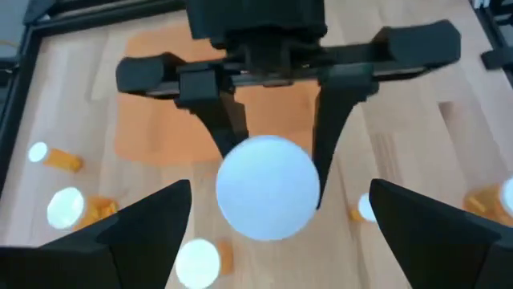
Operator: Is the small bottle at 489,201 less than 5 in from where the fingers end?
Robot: No.
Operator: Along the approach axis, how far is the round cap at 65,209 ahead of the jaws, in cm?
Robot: 14.7 cm.
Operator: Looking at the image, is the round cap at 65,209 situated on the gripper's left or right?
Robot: Left.
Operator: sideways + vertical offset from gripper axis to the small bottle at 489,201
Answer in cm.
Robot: 21.8 cm to the right; 8.2 cm down.
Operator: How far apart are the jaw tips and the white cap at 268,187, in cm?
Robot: 0.7 cm.
